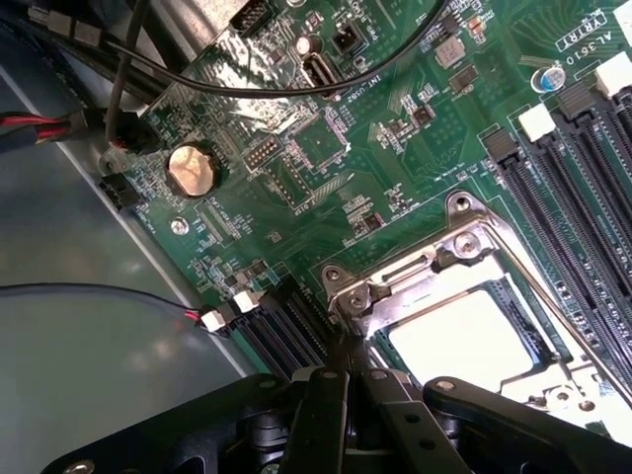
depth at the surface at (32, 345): 0.12 m.
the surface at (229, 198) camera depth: 0.16 m.
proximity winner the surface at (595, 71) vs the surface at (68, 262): The surface at (595, 71).
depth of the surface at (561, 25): 0.11 m.
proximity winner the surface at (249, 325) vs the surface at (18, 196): The surface at (18, 196).
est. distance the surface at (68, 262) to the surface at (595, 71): 0.18 m.
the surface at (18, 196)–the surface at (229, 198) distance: 0.07 m.
